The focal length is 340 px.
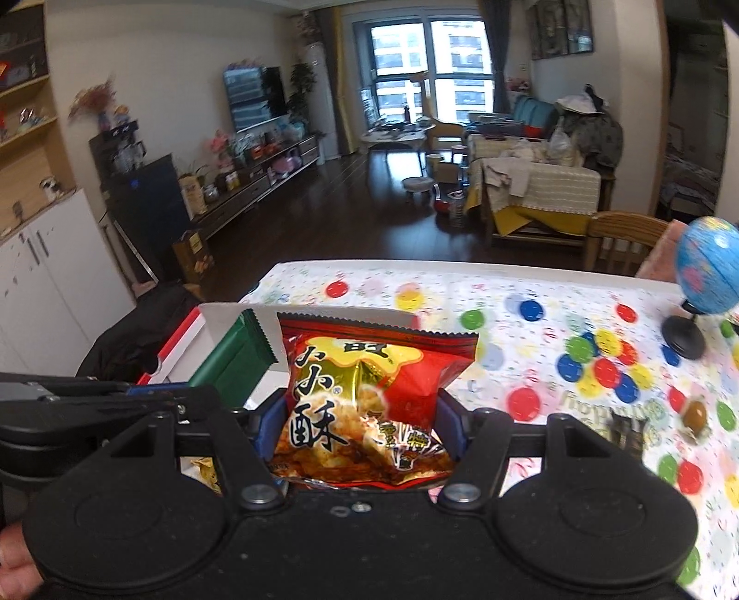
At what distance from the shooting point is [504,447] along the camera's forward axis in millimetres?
72

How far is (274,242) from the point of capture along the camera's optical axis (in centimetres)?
253.7

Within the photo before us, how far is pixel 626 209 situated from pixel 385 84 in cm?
379.7

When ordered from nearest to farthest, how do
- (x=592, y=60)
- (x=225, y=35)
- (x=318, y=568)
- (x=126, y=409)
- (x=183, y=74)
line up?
(x=318, y=568) < (x=126, y=409) < (x=592, y=60) < (x=183, y=74) < (x=225, y=35)

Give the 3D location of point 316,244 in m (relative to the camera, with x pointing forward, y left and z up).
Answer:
(2.411, 0.333, 0.498)

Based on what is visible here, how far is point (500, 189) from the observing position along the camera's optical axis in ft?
5.656

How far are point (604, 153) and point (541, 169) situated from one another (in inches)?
16.90

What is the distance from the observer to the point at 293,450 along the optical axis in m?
0.109

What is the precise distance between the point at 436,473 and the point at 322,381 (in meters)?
0.052

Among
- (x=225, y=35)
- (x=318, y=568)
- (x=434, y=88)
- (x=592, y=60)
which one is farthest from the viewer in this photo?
(x=434, y=88)

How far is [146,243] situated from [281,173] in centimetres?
191.8

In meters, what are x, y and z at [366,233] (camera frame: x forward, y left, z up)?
(2.461, -0.026, 0.588)

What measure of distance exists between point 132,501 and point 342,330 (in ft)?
0.367

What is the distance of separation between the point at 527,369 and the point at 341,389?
35.3 cm

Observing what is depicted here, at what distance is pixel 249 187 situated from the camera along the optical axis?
2833 mm

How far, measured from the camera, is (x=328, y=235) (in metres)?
2.518

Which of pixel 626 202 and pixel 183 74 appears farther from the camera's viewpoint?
pixel 183 74

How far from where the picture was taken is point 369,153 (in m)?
3.344

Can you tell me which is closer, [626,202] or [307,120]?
[626,202]

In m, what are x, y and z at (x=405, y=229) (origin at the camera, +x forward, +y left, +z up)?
(2.435, -0.303, 0.619)

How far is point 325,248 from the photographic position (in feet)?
7.691

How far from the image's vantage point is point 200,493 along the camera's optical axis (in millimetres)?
52

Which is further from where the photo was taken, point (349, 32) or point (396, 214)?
point (349, 32)
